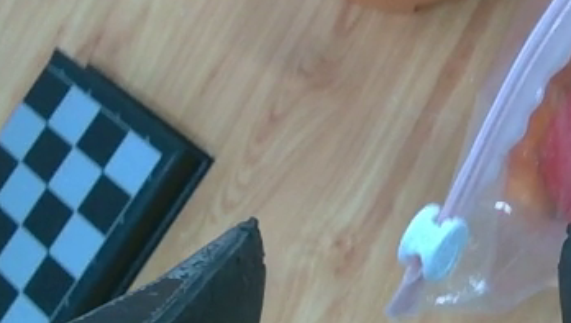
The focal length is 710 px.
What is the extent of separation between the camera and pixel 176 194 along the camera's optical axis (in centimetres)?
54.8

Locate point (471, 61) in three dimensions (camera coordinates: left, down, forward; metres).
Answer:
(-0.128, -0.069, 0.475)

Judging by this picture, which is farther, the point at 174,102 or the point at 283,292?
the point at 174,102

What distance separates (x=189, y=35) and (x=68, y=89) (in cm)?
10.1

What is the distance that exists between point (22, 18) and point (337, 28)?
0.311 metres

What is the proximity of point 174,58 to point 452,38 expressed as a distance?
0.751 ft

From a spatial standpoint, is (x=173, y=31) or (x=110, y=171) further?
(x=173, y=31)

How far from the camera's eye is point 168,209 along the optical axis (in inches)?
21.61

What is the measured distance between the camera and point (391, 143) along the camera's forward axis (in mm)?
489

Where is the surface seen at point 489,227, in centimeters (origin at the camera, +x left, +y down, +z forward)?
(-4.6, 1.5, 15.5)

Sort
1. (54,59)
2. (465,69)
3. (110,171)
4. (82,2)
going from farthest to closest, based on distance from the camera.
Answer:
(82,2) > (54,59) > (110,171) > (465,69)

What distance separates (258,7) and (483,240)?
1.438ft

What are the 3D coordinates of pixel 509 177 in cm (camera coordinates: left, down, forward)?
(-5.3, 0.4, 16.3)

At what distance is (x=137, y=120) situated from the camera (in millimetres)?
548

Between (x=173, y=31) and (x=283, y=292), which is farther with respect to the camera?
(x=173, y=31)

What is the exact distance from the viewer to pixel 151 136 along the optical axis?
1.763ft

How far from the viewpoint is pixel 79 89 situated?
57.9cm

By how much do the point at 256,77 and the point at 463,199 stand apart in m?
0.407

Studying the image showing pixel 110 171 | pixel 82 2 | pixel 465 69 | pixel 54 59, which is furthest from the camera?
pixel 82 2

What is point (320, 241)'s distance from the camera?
1.634 ft

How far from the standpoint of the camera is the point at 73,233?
550mm

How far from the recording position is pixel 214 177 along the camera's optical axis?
549mm

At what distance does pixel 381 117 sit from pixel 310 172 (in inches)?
2.54
